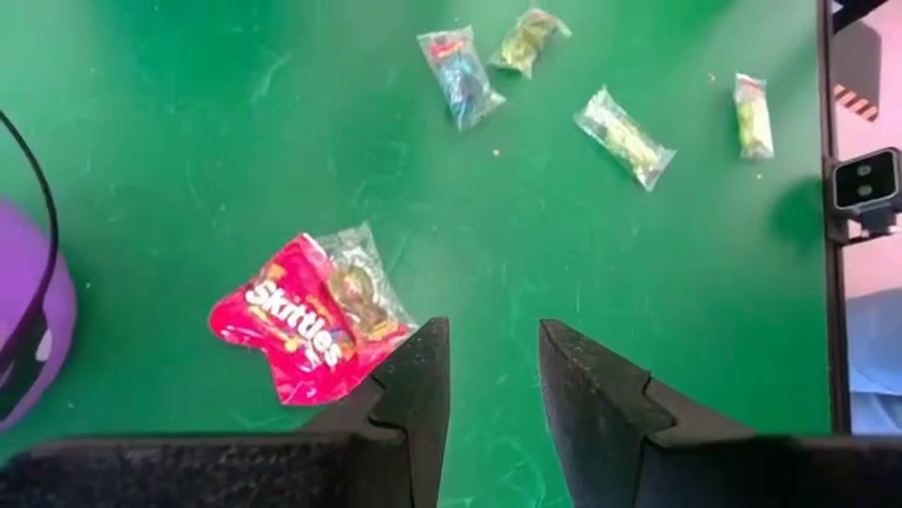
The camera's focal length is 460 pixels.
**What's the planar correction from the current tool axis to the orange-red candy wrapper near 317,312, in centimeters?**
In the gripper frame, pointing the fingers straight at the orange-red candy wrapper near 317,312 calls for a shift of 8.1 cm to the left and 5.1 cm down.

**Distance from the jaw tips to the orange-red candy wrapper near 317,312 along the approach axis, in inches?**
The fingertips would draw level with the orange-red candy wrapper near 317,312 after a forward move of 4.5 in.

